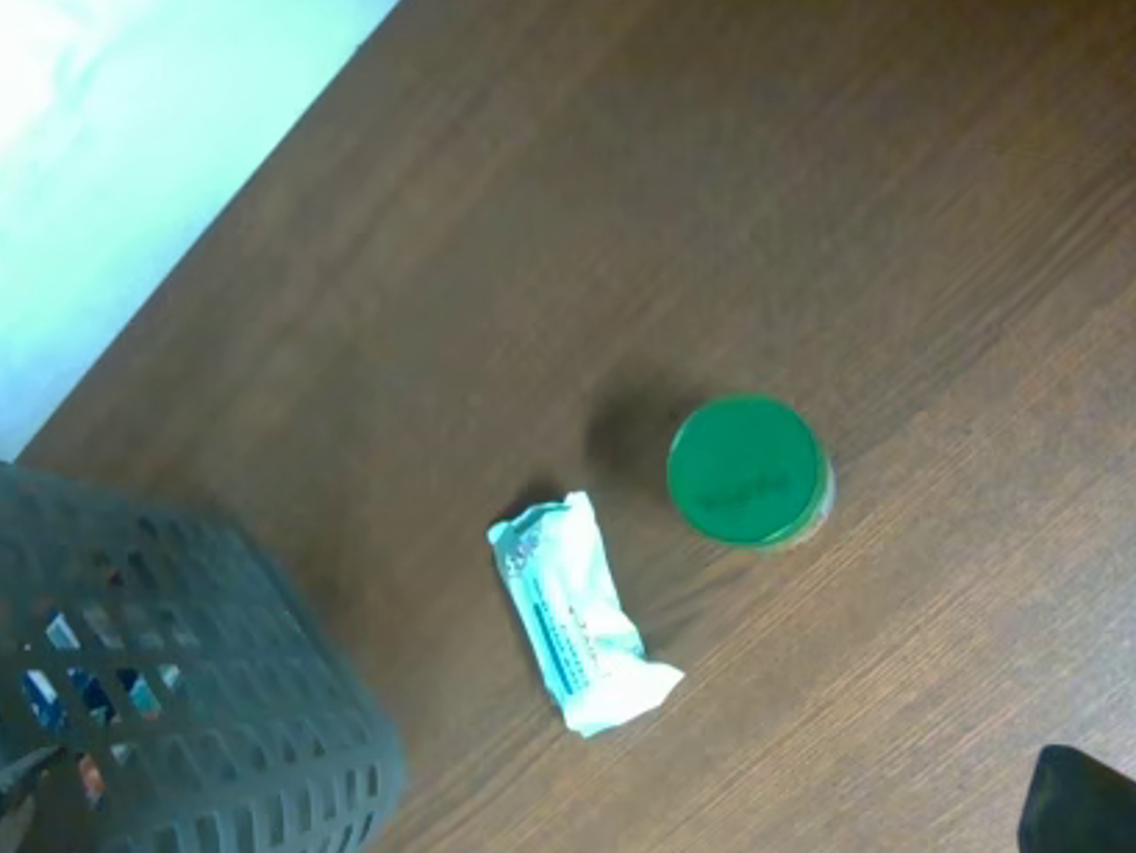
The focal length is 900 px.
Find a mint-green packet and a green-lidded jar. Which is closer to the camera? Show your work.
Mint-green packet: pixel (606, 684), depth ≈ 44.6 cm
Green-lidded jar: pixel (748, 470), depth ≈ 38.9 cm
Comparison: 38.9 < 44.6
Closer to the camera: green-lidded jar
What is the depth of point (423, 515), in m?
0.537
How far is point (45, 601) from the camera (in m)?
0.347
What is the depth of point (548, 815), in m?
0.487
